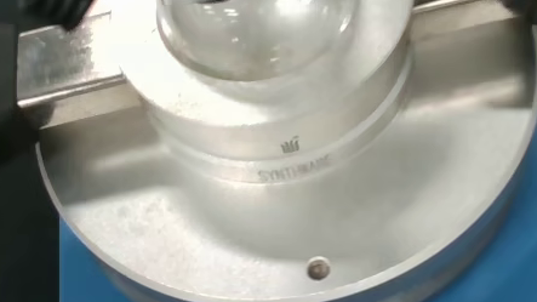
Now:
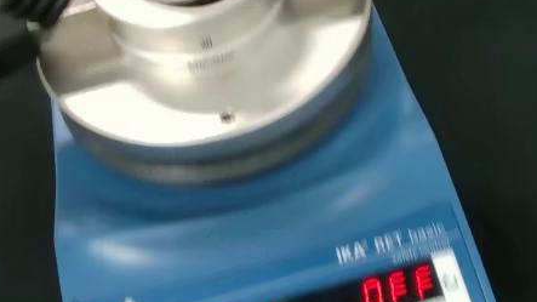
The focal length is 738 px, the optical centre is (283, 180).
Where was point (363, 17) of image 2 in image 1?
[530, 114]
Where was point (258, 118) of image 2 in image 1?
[365, 276]
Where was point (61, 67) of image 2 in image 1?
[71, 152]
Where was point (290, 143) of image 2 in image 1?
[407, 299]
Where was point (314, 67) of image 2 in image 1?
[454, 192]
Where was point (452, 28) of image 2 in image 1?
out of view
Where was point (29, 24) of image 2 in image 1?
[23, 104]
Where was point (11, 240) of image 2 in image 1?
out of view
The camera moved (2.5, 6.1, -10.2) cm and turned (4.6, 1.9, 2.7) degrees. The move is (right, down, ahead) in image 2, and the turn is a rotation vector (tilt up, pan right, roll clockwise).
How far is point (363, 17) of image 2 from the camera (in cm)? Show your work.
Same point in image 1: (530, 114)
Lens distortion: small
With the camera's turn undone = (530, 114) rotated by (-4.6, -1.9, -2.7) degrees = (500, 163)
Shift in y = 163 − 17 = 146 px
Pixels from centre = 163 − 180 = -17 px
Depth = (focal length × move down − pixels from centre × move ahead) ÷ shift = (738 × 6.1 − (-17) × (-10.2)) ÷ 146 = (4501.8 − 173.4) ÷ 146 = 4328.4 ÷ 146 = 29.6 cm
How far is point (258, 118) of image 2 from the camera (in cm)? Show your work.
Same point in image 1: (365, 276)
Lens distortion: small
With the camera's turn undone = (365, 276) rotated by (-4.6, -1.9, -2.7) degrees = (347, 333)
Shift in y = 333 − 118 = 215 px
Pixels from centre = 333 − 180 = 153 px
Depth = (focal length × move down − pixels from centre × move ahead) ÷ shift = (738 × 6.1 − 153 × (-10.2)) ÷ 215 = (4501.8 − (-1560.6)) ÷ 215 = 6062.4 ÷ 215 = 28.2 cm
